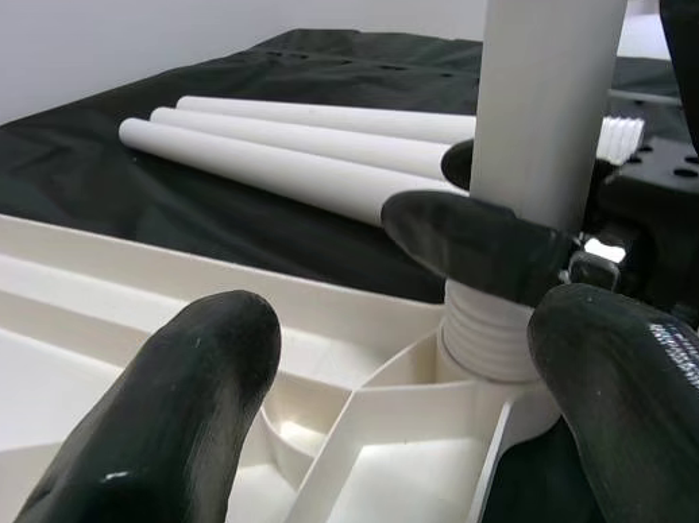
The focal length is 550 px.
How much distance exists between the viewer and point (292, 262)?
1.053 ft

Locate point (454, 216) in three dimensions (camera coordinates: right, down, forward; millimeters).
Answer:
(29, -12, 152)

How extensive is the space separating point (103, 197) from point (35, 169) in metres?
0.10

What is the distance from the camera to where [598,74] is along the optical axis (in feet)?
0.43

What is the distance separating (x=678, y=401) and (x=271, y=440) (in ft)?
0.54

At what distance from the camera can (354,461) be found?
0.19m

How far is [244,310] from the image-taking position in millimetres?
93

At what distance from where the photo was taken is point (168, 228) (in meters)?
0.36

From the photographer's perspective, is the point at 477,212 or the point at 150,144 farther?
the point at 150,144

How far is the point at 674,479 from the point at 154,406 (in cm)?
5.8

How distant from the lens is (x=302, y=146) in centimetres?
38.9

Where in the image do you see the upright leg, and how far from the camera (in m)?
(548, 109), 0.136 m

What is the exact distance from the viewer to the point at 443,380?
7.97 inches

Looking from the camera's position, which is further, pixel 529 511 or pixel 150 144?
pixel 150 144

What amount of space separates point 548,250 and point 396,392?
0.255 feet

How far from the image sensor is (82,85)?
2.076 feet

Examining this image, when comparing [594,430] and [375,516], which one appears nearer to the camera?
[594,430]

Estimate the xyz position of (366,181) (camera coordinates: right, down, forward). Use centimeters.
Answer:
(1.1, -4.8, 33.5)
